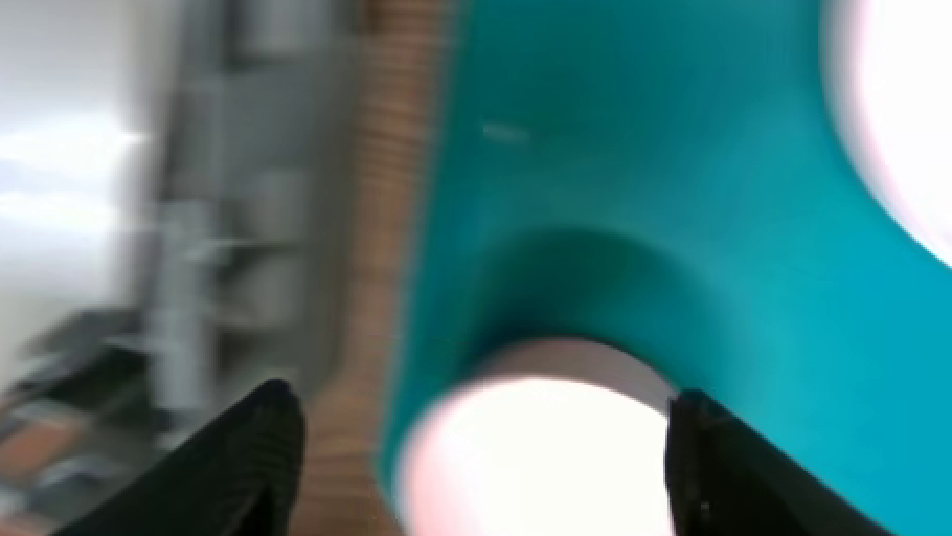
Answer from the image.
* **the teal tray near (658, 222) left or right of hand:** right
* **remaining stroke from the jaw tips to the teal tray (cm):** 14.4
